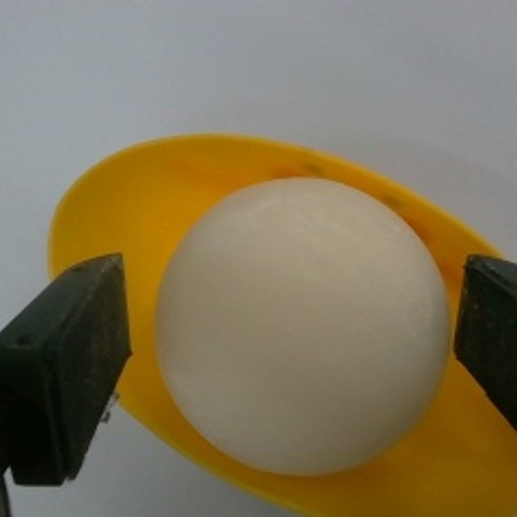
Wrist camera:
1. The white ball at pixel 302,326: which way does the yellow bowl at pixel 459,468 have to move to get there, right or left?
Left
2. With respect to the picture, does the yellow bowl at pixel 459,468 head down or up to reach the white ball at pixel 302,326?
Up
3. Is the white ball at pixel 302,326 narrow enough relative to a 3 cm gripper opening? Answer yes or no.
No
